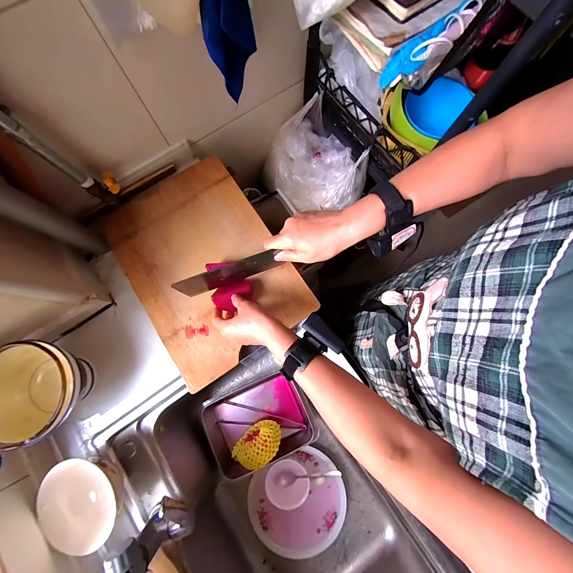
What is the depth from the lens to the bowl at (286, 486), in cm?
61.0
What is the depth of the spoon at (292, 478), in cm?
59.8
